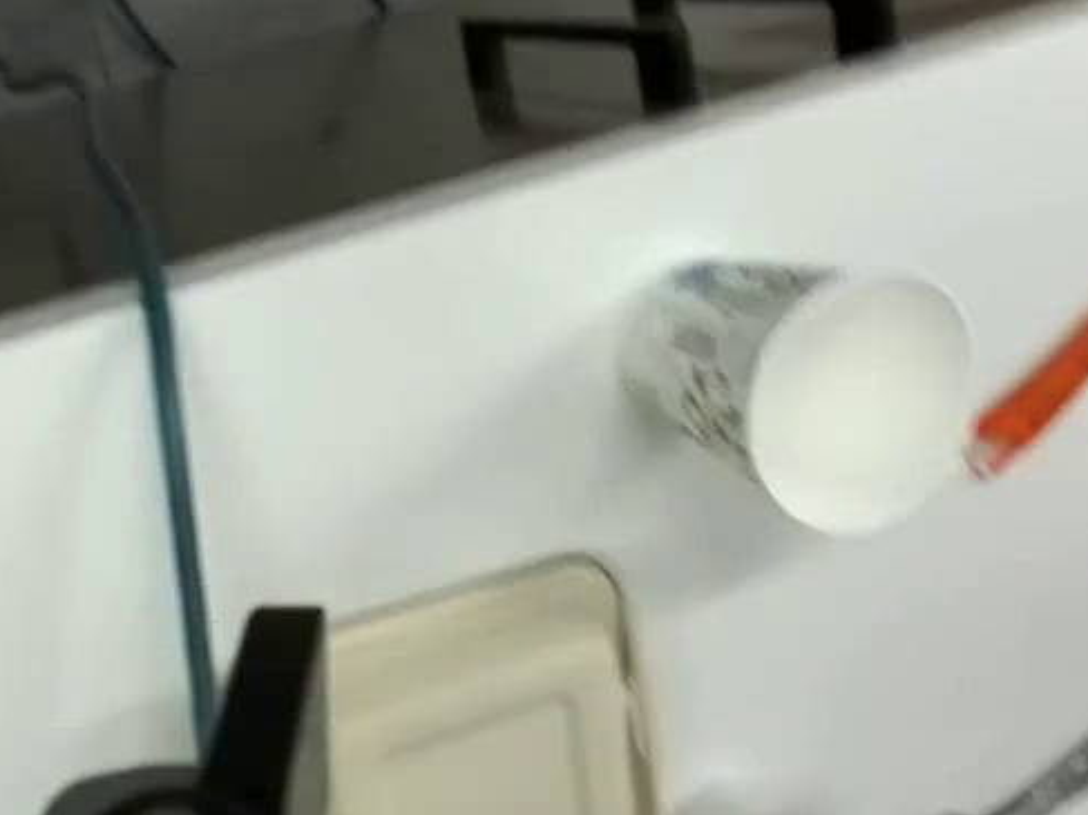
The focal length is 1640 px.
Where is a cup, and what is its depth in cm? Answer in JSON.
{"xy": [794, 360], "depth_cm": 50.4}
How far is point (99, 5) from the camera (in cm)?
131.2
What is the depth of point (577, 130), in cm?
64.1
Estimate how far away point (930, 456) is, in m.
0.54
